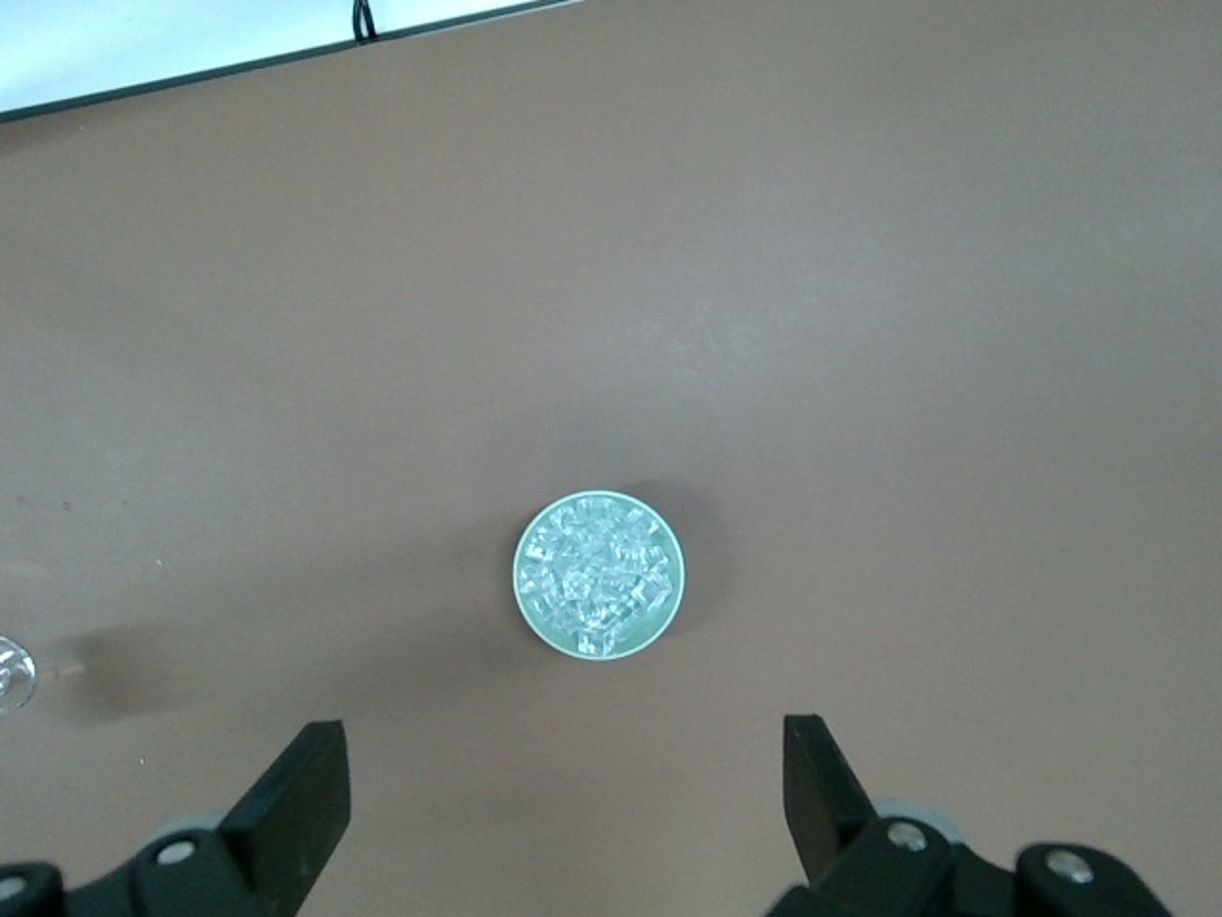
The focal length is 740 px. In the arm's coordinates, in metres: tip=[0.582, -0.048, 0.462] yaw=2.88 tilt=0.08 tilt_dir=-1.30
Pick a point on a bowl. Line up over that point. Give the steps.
Bowl: at (598, 575)
Going straight down, the gripper lands at: (620, 511)
Error right in the image ~ -0.018 m
Error up in the image ~ -0.052 m
Image right, in the arm's axes = (cos(yaw), sin(yaw)) = (cos(2.88), sin(2.88)) = (-0.966, 0.259)
Image up, in the arm's axes = (-sin(yaw), cos(yaw)) = (-0.259, -0.966)
Move = error right * image right + error up * image up = -0.018 * (-0.966, 0.259) + (-0.052) * (-0.259, -0.966) = (0.031, 0.046) m
Goal = tip + move = (0.582, -0.048) + (0.031, 0.046) = (0.613, -0.002) m
Distance to move = sqrt(0.031**2 + 0.046**2) = 0.055 m
Lined up to begin with (within 0.02 m)? 0.055 >= 0.02, so no
